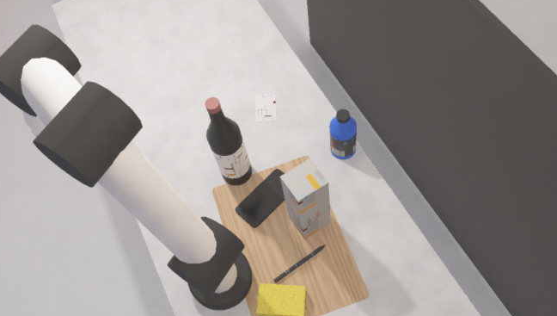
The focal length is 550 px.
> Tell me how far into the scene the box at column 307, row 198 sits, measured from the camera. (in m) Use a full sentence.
The distance from the camera to the box at column 307, row 198 is 1.08m.
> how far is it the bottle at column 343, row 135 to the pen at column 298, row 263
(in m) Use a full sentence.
As the crow flies, the bottle at column 343, row 135 to the pen at column 298, row 263 is 0.31m.
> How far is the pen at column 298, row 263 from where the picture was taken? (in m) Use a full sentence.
The depth of the pen at column 298, row 263 is 1.22m.
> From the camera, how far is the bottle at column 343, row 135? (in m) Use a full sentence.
Along the camera's viewing axis, the bottle at column 343, row 135 is 1.25m out.
